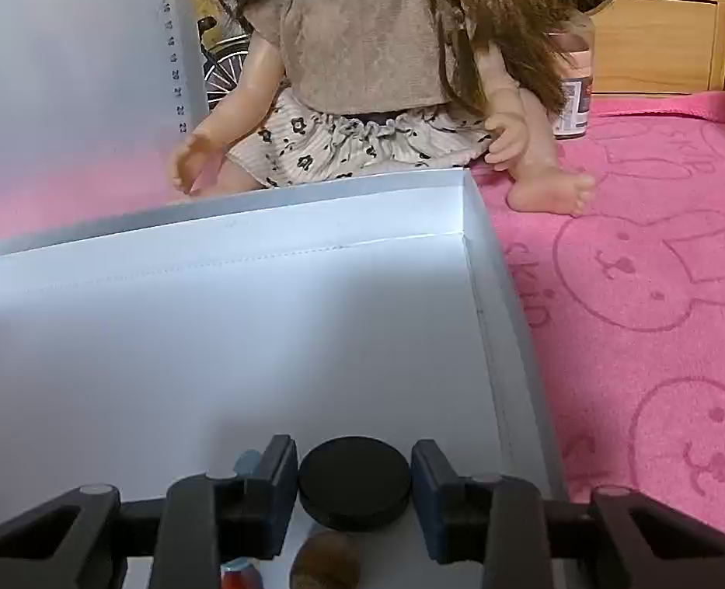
Q: How far is the doll at <383, 19> from where the picture was taken (mm)? Just the number.
A: 258
Q: Find a flat black disc and give the pixel.
A: <356, 489>
